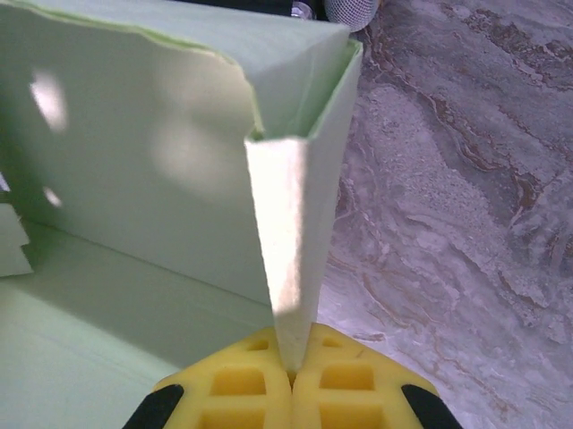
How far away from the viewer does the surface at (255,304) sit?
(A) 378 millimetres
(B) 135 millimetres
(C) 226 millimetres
B
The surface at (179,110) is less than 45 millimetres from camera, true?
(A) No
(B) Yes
A
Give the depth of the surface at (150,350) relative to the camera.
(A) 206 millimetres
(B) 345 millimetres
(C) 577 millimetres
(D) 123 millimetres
D
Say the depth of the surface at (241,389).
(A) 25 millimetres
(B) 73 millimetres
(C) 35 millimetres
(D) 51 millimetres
B
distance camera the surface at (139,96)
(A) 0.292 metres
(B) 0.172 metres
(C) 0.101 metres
C
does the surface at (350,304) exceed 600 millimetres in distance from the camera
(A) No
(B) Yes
A
